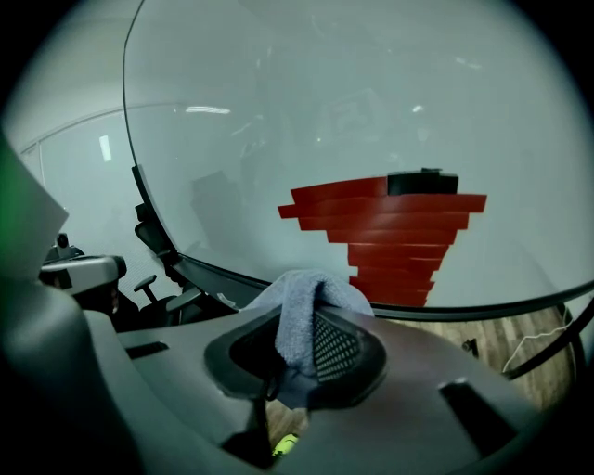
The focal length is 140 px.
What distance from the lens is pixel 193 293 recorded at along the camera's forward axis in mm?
421

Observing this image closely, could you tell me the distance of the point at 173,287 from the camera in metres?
1.079
